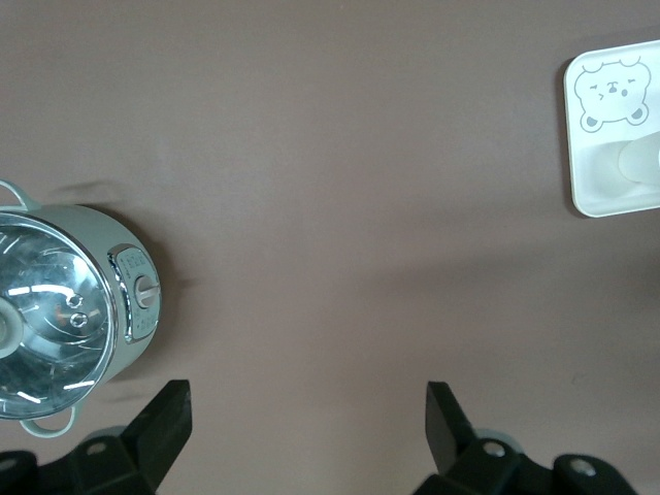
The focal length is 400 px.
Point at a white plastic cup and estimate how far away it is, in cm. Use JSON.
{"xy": [640, 155], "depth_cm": 53.1}
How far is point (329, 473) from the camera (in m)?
0.617
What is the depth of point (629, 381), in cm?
59.8
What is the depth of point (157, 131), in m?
0.548
